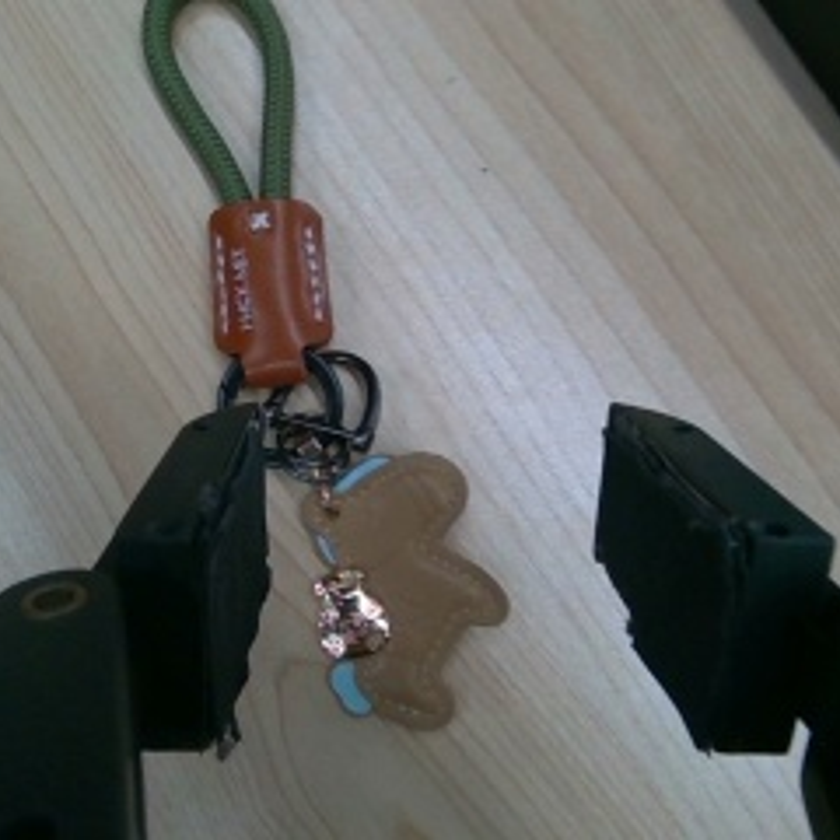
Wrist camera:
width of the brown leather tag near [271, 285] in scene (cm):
2.5
